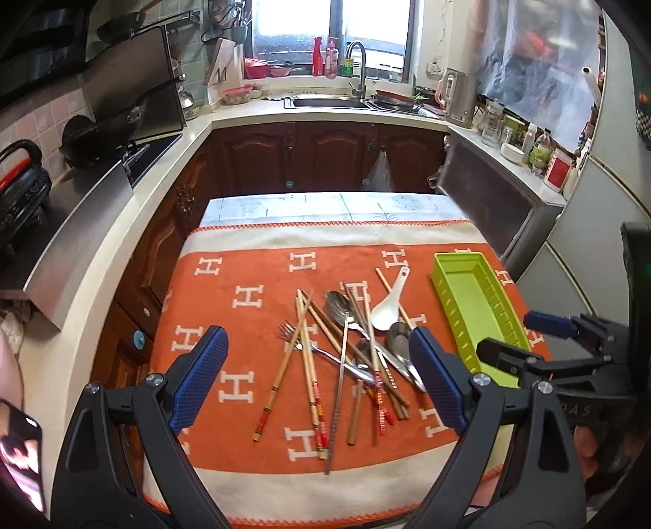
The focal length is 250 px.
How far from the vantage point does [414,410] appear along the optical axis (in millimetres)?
267

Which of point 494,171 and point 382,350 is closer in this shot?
point 382,350

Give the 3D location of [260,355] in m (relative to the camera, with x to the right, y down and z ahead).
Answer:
(-0.081, 0.138, 0.321)

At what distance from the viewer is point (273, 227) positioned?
51.2 cm

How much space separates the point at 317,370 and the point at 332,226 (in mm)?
303

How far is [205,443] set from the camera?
0.223 metres

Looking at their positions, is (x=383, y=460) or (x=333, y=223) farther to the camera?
(x=333, y=223)

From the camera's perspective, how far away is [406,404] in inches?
10.43

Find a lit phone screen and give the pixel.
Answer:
(20,456)

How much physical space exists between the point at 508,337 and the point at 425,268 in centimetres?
21.0

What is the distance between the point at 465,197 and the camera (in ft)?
3.141

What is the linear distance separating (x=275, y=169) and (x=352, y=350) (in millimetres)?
911

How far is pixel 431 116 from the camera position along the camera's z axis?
3.429 ft

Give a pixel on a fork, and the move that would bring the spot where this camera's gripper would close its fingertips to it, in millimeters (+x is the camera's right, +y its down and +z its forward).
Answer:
[291,336], offset (-39, 79, 211)

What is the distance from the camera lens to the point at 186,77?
790 mm

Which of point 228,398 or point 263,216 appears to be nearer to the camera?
point 228,398

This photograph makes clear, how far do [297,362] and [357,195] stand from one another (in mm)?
450

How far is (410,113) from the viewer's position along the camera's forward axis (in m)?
1.030

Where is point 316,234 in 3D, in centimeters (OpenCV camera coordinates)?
(-0.5, -4.2, 49.9)
